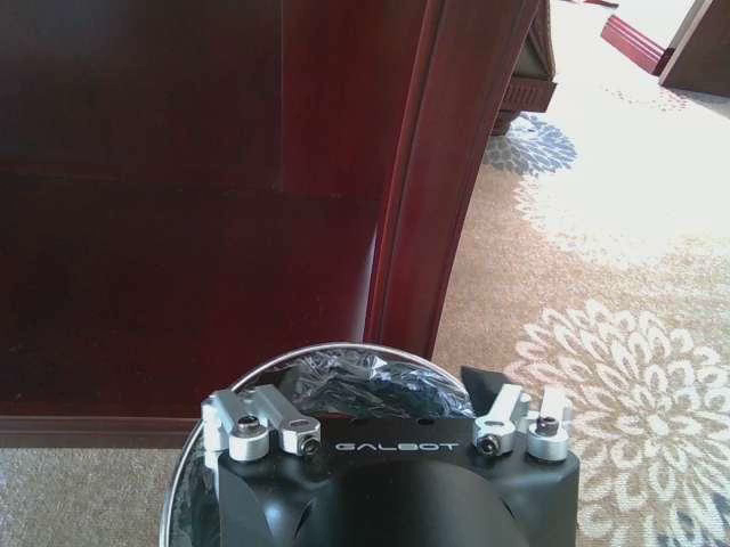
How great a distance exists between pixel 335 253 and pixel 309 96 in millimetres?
240

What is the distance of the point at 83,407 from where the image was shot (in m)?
0.485

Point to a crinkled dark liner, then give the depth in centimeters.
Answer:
(343, 377), 35.5 centimeters

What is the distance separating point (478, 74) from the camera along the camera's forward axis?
298mm

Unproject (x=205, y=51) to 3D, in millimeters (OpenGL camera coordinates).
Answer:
(-216, 316, -622)

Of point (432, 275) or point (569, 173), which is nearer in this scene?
point (432, 275)

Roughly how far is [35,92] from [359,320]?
582 millimetres

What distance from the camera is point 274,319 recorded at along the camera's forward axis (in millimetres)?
594

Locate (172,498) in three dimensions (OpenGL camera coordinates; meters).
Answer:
(-0.109, -0.130, -0.258)

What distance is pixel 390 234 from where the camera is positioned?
38.9 cm

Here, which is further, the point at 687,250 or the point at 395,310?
the point at 687,250

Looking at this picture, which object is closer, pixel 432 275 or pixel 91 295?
pixel 432 275

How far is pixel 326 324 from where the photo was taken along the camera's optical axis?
599 mm

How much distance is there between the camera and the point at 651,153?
4.096ft

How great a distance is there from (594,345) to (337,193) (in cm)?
50.3

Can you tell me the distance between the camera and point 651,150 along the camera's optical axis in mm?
1254

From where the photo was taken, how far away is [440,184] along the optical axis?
1.164 feet

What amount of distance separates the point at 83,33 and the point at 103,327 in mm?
401
